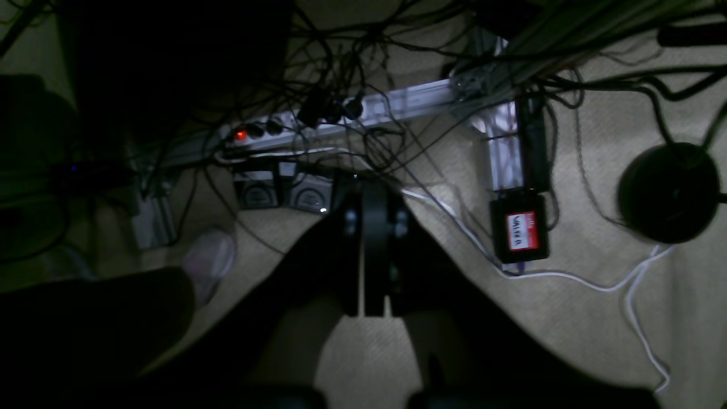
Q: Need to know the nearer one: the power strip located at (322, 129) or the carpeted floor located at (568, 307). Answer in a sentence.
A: In the depth comparison of the power strip located at (322, 129) and the carpeted floor located at (568, 307), the closer one is the power strip.
